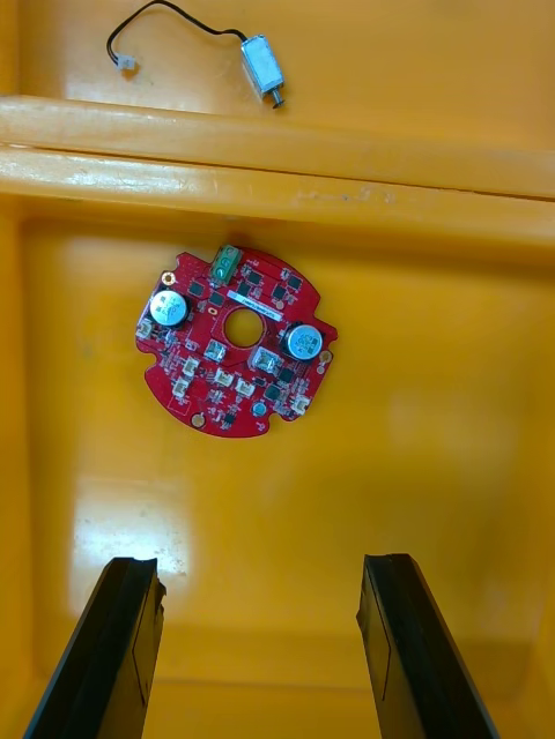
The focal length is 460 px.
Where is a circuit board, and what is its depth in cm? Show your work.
Position in the image: (195, 367)
Edge pixels: (192, 427), (276, 259)
Span in pixels = sqrt((276 - 192)**2 + (427 - 259)**2) = 188 px
Actual span ~ 9.1 cm
Depth = focal length * actual span / span in pixels = 460 * 9.1 / 188 = 22.3 cm
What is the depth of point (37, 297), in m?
0.218
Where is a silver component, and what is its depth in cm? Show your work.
Position in the image: (164, 306)
Edge pixels: (155, 295), (180, 320)
Span in pixels = sqrt((180 - 155)**2 + (320 - 295)**2) = 35 px
Actual span ~ 1.5 cm
Depth = focal length * actual span / span in pixels = 460 * 1.5 / 35 = 19.7 cm
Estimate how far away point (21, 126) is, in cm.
14.4
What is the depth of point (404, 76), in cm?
20.1
